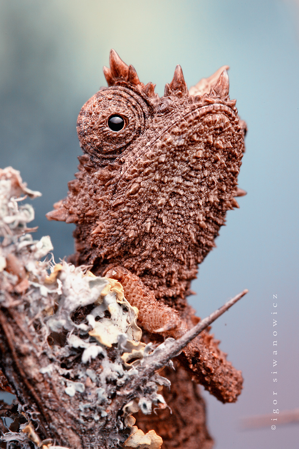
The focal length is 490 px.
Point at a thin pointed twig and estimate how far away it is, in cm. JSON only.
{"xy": [168, 354], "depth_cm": 4.1}
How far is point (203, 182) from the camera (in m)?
0.052
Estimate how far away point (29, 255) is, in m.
0.040
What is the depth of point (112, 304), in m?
0.045
